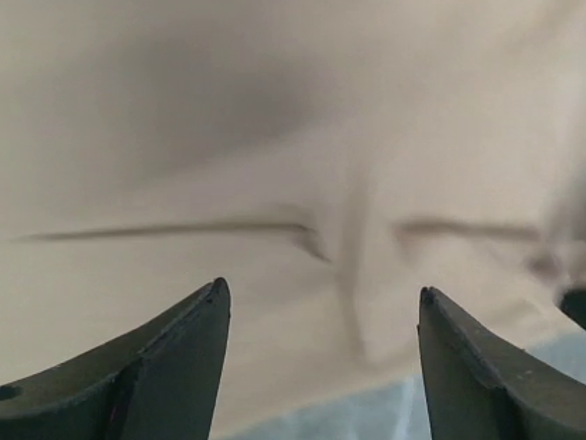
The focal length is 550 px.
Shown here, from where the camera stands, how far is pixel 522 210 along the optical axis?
1.020 ft

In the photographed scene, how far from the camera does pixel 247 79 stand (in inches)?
8.12

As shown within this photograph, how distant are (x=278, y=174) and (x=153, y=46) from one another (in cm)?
6.7

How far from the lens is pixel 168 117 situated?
0.198 m

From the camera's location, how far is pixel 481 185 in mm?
288

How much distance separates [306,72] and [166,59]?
0.054m

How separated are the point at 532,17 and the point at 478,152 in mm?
71

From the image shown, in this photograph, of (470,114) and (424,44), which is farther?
(470,114)

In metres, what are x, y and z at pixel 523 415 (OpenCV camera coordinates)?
(0.028, 0.024, 0.063)

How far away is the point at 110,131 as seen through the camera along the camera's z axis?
0.191 metres

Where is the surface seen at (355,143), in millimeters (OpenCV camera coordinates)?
(27, -33, 236)

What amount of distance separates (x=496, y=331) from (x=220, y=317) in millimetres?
248

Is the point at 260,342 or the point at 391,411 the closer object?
the point at 260,342

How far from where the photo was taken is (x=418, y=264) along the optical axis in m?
0.284

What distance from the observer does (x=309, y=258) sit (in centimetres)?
24.4

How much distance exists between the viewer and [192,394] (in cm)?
11.8

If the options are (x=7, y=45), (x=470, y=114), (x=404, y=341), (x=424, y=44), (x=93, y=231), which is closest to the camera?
(x=7, y=45)

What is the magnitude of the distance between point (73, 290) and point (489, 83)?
0.687ft

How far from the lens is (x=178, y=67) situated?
0.194 m

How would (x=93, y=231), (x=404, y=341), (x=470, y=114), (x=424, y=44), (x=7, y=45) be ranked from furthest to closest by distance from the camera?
(x=404, y=341), (x=470, y=114), (x=424, y=44), (x=93, y=231), (x=7, y=45)

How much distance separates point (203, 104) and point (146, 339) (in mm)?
117

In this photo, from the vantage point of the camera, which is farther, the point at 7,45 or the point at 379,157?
the point at 379,157

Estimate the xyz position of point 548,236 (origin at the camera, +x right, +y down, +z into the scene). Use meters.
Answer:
(0.161, 0.010, 0.331)
